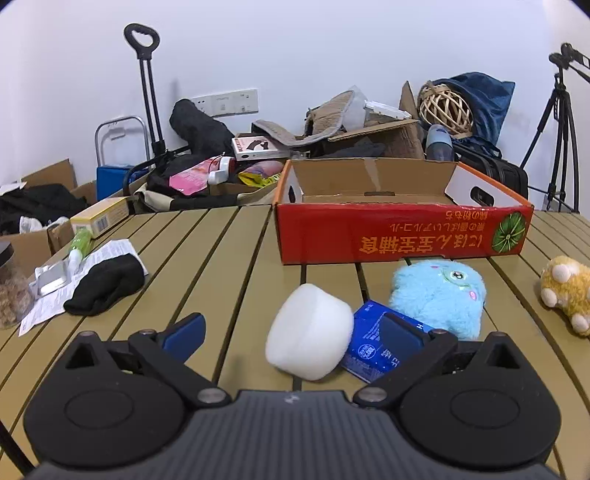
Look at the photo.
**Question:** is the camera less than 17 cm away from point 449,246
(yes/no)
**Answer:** no

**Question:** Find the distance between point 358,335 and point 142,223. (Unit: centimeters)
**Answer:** 45.2 cm

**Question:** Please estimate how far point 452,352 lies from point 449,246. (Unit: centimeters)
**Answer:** 24.3 cm

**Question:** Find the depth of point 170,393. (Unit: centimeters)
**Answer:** 5.7 cm

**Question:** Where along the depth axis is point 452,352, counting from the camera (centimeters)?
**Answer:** 7.9 cm

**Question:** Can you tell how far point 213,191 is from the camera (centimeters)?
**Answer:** 57.0 cm

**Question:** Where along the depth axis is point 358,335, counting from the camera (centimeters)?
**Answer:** 17.7 cm

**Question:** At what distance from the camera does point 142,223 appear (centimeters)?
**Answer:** 46.7 cm

